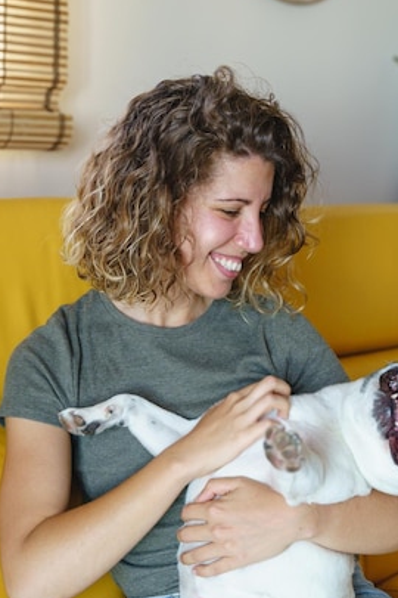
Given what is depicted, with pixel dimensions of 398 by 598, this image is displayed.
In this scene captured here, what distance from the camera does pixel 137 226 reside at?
1.50 meters

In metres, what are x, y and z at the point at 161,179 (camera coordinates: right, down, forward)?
(-0.05, -0.16, 1.50)

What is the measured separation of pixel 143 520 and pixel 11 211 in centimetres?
61

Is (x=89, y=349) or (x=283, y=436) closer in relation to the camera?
(x=283, y=436)

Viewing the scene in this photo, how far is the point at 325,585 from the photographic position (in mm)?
1376

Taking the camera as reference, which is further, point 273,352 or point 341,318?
point 341,318

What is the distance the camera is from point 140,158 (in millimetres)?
1525

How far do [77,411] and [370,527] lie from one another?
1.34 ft

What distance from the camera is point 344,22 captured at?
313cm

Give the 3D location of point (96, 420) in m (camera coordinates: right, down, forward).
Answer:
(-0.13, 0.16, 1.44)

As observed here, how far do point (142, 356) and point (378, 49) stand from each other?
2022 millimetres

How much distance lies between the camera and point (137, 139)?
1.53 meters

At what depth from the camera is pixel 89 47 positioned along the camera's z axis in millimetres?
2384

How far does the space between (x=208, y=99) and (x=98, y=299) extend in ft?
1.08

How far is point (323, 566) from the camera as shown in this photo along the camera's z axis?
1382 millimetres

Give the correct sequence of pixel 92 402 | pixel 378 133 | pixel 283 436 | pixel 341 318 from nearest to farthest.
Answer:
pixel 283 436
pixel 92 402
pixel 341 318
pixel 378 133

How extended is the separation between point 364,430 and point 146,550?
361mm

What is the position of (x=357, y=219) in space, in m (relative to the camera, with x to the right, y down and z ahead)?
(0.34, -0.17, 2.36)

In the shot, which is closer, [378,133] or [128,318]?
[128,318]

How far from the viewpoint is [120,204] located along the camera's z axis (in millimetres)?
1526

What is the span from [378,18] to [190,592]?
2.28 m

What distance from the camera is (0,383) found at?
5.41ft

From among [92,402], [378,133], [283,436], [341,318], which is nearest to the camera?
[283,436]
